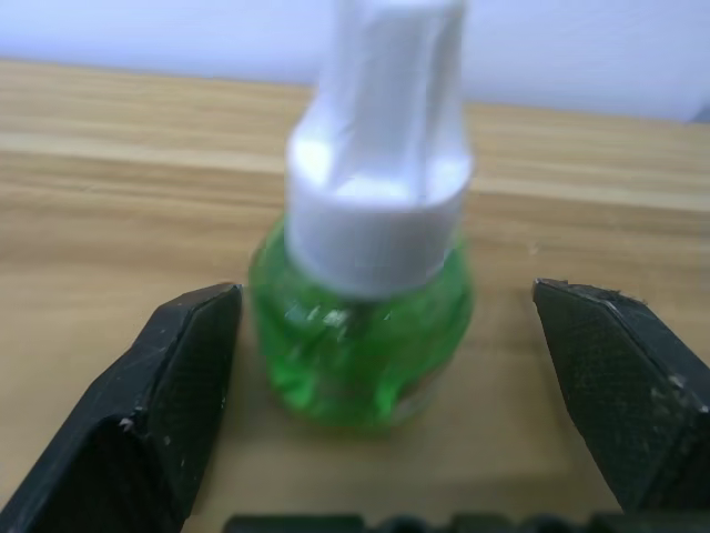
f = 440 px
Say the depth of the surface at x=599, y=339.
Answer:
The surface at x=599, y=339 sits about 74 millimetres away.
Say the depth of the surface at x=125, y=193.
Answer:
The surface at x=125, y=193 sits about 140 millimetres away.
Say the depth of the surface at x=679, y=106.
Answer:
The surface at x=679, y=106 sits about 205 millimetres away.
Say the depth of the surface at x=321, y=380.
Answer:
The surface at x=321, y=380 sits about 76 millimetres away.
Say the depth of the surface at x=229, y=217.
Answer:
The surface at x=229, y=217 sits about 134 millimetres away.
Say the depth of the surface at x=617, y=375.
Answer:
The surface at x=617, y=375 sits about 69 millimetres away.
